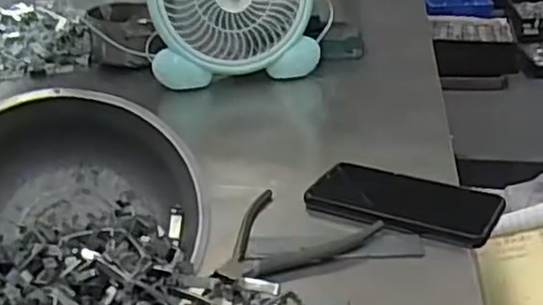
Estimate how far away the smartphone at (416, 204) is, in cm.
58.8
